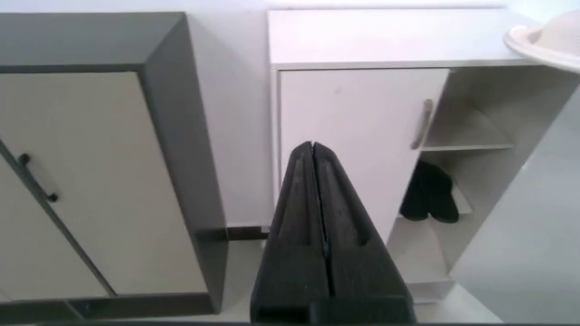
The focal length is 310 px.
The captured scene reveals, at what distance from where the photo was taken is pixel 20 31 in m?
0.483

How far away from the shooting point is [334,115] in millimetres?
448

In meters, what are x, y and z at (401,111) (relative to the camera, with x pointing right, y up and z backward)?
(0.162, 0.075, -0.452)

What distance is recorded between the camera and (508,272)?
26.00 inches

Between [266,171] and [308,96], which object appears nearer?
[308,96]

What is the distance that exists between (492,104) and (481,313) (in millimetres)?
610

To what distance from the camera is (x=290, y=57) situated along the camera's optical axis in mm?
402

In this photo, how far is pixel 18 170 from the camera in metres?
0.479

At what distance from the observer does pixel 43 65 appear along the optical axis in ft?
1.241

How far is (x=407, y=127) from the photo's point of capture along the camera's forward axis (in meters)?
0.474

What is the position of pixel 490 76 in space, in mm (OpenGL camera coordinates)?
(428, 185, -664)

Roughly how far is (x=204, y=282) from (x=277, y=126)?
0.480 m

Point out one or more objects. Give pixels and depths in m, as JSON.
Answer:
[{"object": "metal handle", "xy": [424, 125], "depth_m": 0.469}, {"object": "white cabinet", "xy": [382, 36], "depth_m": 0.475}]

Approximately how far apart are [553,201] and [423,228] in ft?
1.342

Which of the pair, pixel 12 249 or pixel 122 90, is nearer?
pixel 122 90

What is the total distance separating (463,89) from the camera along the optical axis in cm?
73.4

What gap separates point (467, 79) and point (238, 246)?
0.818 metres

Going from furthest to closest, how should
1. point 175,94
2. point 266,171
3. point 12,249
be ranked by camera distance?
point 266,171 → point 12,249 → point 175,94
